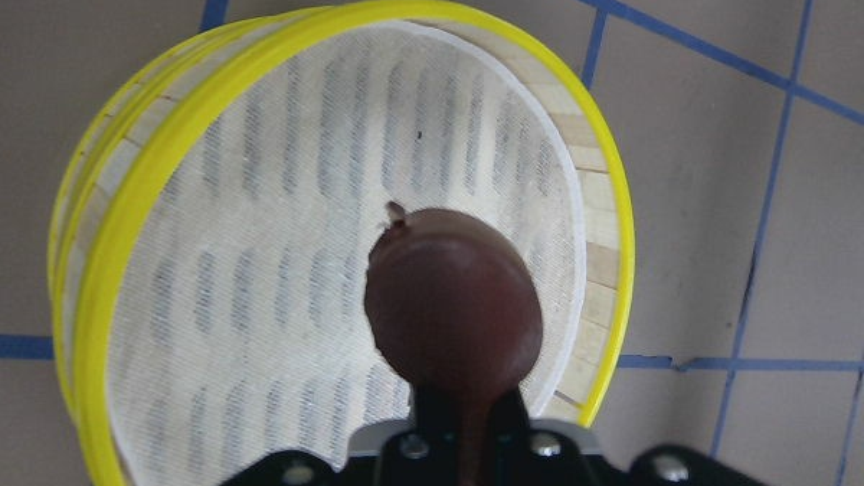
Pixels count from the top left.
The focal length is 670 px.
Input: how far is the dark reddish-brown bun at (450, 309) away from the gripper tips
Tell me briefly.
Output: The gap is 44 mm.
